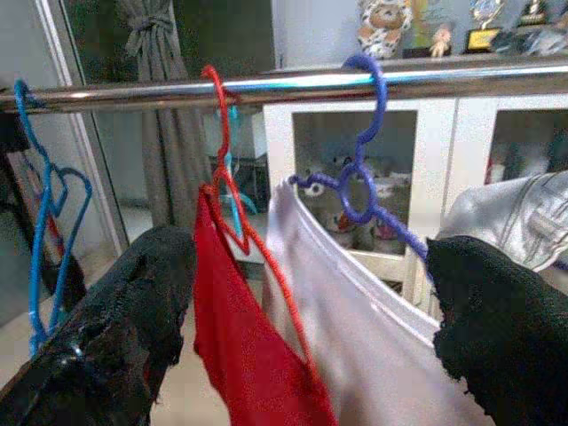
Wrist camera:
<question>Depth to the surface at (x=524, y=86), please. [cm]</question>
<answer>19.2 cm.</answer>
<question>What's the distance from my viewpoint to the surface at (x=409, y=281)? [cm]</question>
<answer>81.8 cm.</answer>
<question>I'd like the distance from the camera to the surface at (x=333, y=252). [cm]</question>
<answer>28.9 cm.</answer>
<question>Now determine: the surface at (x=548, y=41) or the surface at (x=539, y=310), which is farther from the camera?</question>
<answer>The surface at (x=548, y=41).</answer>
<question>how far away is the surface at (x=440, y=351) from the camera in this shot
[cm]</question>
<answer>8.9 cm.</answer>
